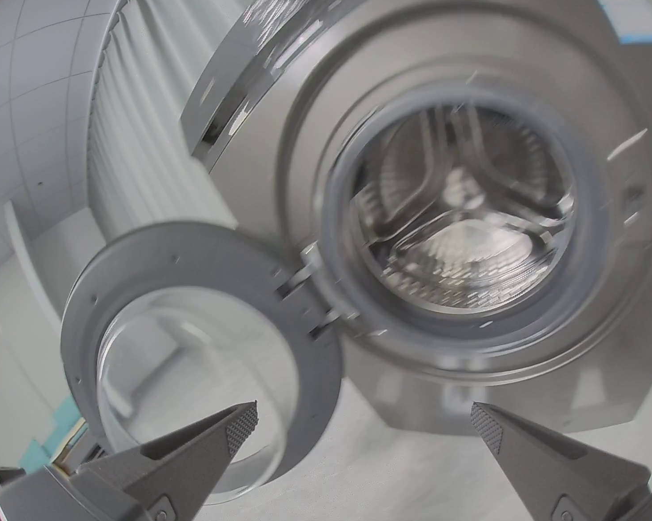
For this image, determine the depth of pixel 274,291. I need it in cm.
30.9
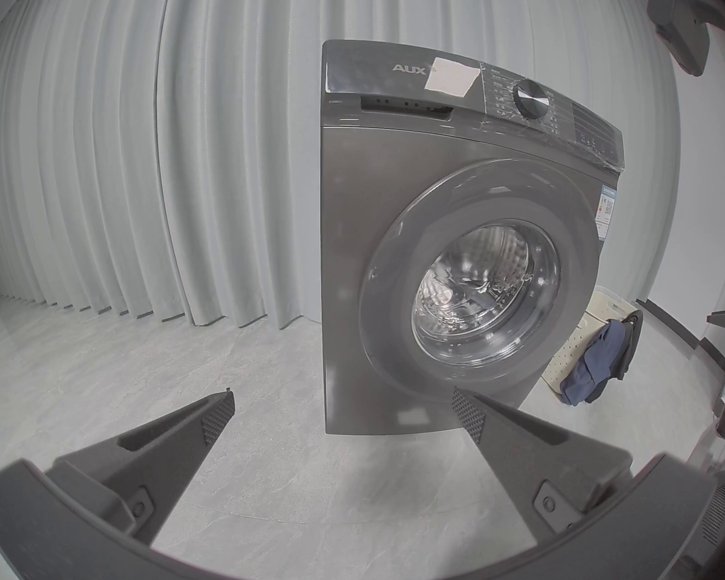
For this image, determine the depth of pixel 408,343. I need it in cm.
40.6
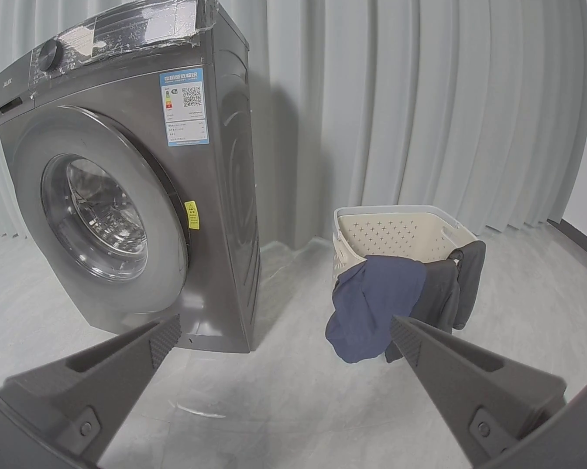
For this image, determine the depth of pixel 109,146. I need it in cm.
25.5
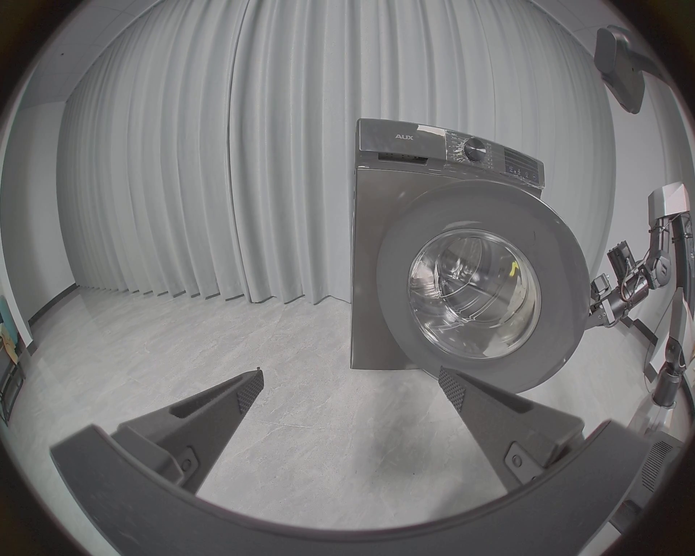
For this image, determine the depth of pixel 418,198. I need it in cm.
42.3
